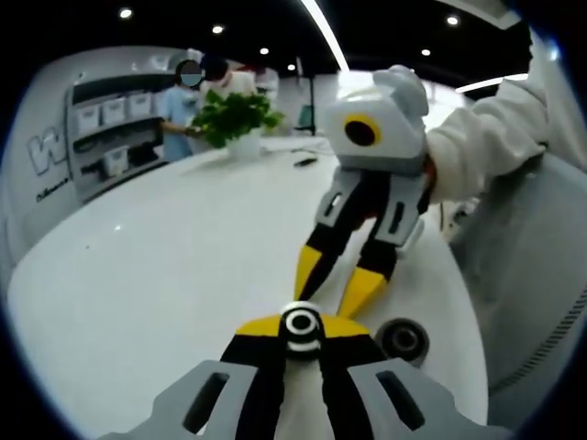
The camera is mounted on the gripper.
(1) Find a wheel and give the pixel.
Solution: (302, 323)
(2) For this image, is the camera closer to point (386, 106) or not, when compared with point (450, 153)?
Solution: yes
(3) Which is the closer of the two, point (204, 232) or point (317, 313)?
Solution: point (317, 313)
